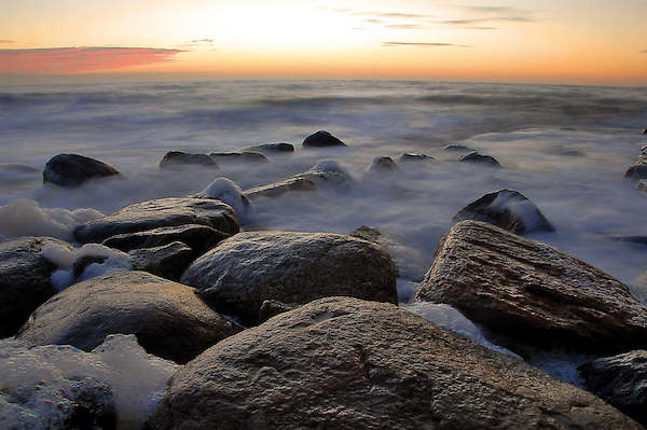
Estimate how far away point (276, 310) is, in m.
2.379
